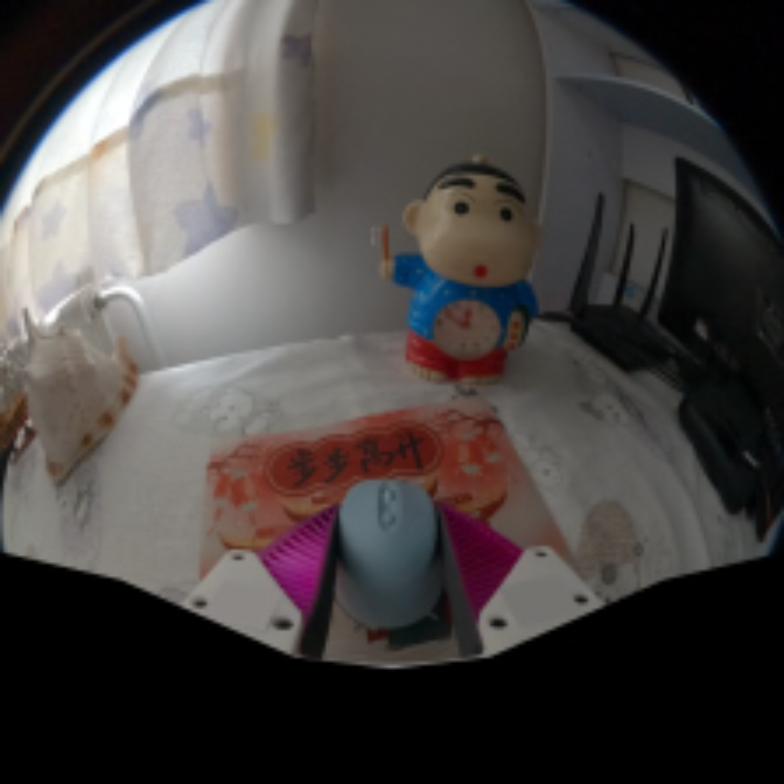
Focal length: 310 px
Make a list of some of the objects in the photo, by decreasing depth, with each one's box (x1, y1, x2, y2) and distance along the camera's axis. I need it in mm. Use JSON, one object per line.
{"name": "cartoon boy figurine", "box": [382, 158, 539, 385], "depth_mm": 253}
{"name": "red mouse pad", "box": [200, 399, 570, 578], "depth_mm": 246}

